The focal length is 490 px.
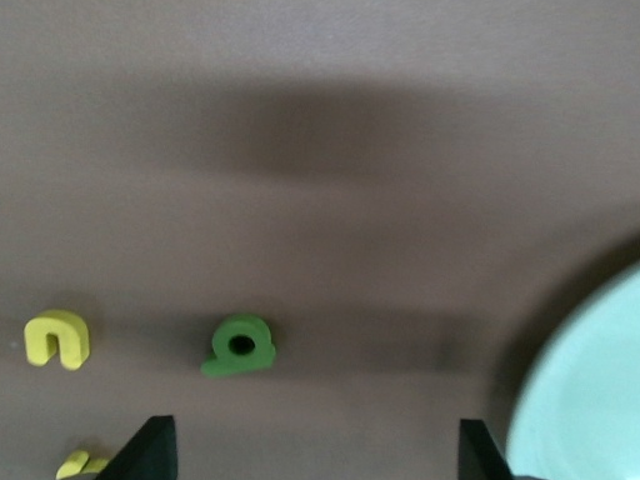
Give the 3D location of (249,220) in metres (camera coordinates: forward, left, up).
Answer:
(0.195, 0.028, 0.008)

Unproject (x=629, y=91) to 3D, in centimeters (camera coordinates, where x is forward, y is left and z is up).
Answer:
(16.8, -11.2, 5.4)

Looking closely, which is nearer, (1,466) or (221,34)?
(221,34)

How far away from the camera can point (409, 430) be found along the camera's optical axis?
0.730 feet

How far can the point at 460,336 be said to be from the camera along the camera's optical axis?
0.204m

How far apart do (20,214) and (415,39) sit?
0.168 metres

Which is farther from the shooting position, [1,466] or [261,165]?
[1,466]

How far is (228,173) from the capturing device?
18.9cm

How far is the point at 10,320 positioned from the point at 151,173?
0.318 feet

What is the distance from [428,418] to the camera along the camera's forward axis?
0.219 meters

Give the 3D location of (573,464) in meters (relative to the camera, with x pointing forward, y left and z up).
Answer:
(0.213, -0.118, -0.105)

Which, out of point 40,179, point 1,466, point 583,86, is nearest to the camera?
point 583,86

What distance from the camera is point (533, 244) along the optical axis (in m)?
0.188

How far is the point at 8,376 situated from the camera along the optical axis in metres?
0.229

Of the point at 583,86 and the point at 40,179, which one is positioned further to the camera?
the point at 40,179

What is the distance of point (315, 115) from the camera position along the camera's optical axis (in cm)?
18.0

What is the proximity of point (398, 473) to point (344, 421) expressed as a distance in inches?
1.60

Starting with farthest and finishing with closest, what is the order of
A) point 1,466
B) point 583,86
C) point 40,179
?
1. point 1,466
2. point 40,179
3. point 583,86

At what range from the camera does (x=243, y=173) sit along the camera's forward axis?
189 millimetres

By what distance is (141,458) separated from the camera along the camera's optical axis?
0.416 feet

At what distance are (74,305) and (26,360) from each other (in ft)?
0.129

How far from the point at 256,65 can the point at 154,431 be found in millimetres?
125

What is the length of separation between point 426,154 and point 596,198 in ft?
0.226
